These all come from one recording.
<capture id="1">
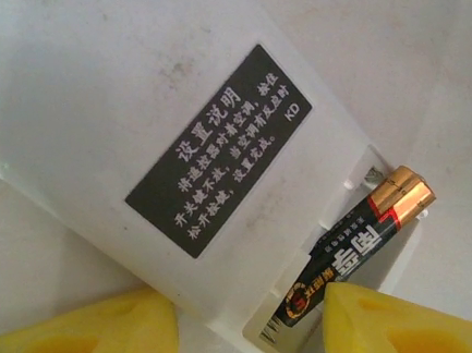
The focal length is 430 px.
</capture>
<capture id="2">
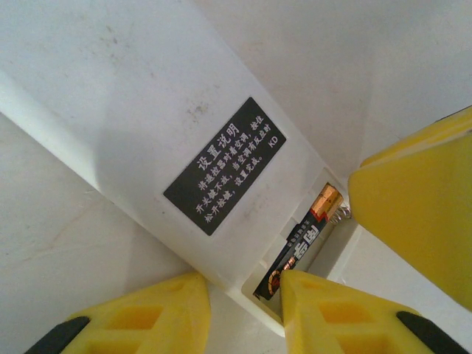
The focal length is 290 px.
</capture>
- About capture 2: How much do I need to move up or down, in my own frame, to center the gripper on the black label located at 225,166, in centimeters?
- up 4.0cm
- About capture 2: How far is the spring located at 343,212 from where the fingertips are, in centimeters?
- 4.5cm
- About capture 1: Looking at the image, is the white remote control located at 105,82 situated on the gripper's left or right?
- left
